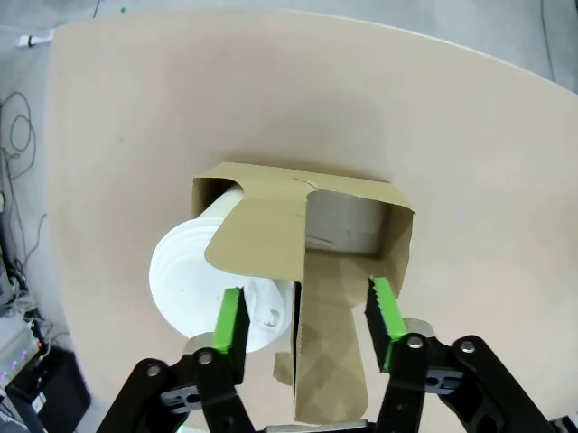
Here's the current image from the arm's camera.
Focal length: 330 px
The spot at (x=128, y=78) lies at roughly 30.7 cm from the camera.
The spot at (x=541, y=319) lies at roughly 37.1 cm from the camera.
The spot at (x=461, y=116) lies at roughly 30.2 cm from the camera.
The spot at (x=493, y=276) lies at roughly 35.3 cm from the camera.
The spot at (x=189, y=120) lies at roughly 31.8 cm from the camera.
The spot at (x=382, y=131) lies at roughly 31.2 cm from the camera.
